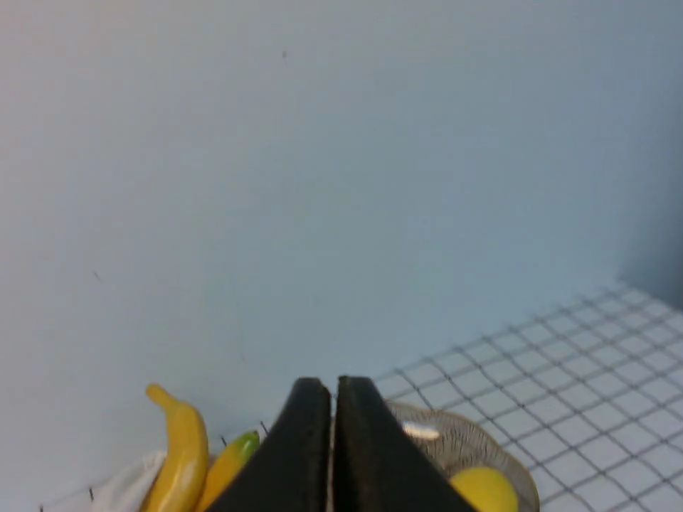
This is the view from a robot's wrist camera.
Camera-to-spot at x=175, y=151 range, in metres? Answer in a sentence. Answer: The image puts the spot at x=175, y=151 at a depth of 0.539 m.
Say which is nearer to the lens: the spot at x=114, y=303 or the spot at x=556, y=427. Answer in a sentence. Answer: Between the spot at x=556, y=427 and the spot at x=114, y=303, the nearer to the camera turns out to be the spot at x=114, y=303.
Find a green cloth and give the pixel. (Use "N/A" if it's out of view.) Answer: N/A
